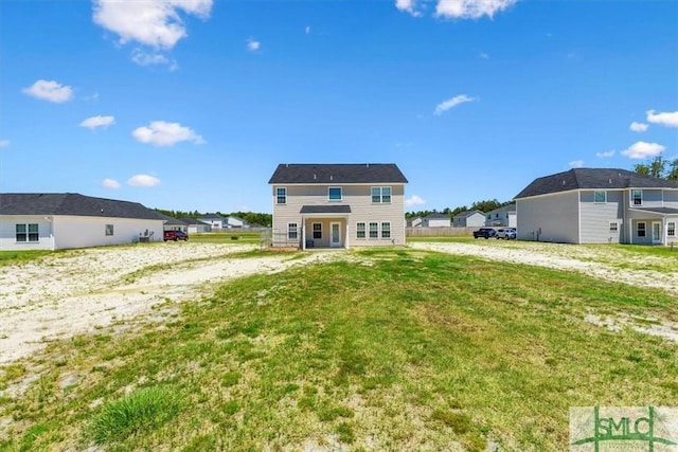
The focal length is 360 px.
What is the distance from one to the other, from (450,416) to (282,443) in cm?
184

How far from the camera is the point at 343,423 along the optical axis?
12.8ft

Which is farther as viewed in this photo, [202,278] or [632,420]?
[202,278]

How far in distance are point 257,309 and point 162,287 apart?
598cm

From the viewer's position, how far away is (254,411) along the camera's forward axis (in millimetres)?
4152

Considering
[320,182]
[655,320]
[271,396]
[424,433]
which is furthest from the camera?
[320,182]

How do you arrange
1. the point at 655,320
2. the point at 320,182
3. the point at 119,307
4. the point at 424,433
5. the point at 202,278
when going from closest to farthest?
1. the point at 424,433
2. the point at 655,320
3. the point at 119,307
4. the point at 202,278
5. the point at 320,182

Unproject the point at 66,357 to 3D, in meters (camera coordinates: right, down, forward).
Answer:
(-4.81, 2.32, 6.32)

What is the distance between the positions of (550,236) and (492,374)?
40347 mm

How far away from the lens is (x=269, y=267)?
690 inches

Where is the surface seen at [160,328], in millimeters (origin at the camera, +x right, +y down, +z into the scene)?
(-3860, 2222, 7746)

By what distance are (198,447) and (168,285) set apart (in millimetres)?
10872

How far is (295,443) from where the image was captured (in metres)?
3.59

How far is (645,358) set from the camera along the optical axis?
558 cm

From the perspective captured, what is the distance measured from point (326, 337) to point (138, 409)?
3143mm

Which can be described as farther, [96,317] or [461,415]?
[96,317]

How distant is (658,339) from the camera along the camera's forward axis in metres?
6.53

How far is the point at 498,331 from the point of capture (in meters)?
6.78

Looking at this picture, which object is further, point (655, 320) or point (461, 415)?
point (655, 320)

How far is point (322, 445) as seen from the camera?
3561 mm

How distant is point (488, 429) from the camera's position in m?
3.73

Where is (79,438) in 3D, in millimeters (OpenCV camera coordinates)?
(-2775, 2281, 3838)

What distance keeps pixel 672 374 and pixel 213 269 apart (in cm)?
1652
